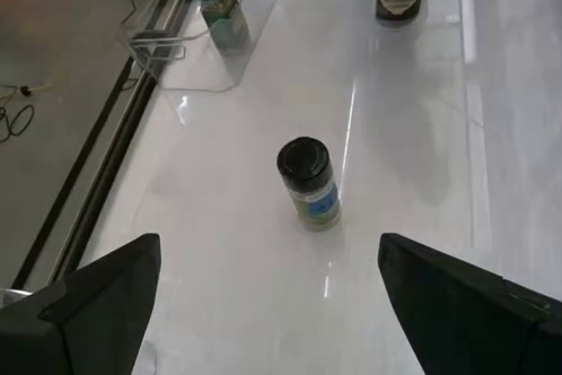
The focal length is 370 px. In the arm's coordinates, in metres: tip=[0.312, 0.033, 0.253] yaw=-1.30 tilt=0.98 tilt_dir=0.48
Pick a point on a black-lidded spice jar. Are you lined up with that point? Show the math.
Black-lidded spice jar: at (308, 181)
Where the gripper would land if lowered vertically: (341, 369)
Offset right in the image ≈ 0.002 m
Offset up in the image ≈ 0.127 m
Image right, in the arm's axes = (cos(yaw), sin(yaw)) = (cos(-1.30), sin(-1.30)) = (0.267, -0.964)
Image up, in the arm's axes = (-sin(yaw), cos(yaw)) = (0.964, 0.267)
Move = offset right · image right + offset up · image up = 0.002 · (0.267, -0.964) + 0.127 · (0.964, 0.267) = (0.123, 0.032) m
Target = tip + move = (0.312, 0.033) + (0.123, 0.032) = (0.435, 0.065) m
Distance to move = √(0.123² + 0.032²) = 0.127 m
Lined up (within 0.02 m)? 0.127 ≥ 0.02, so no
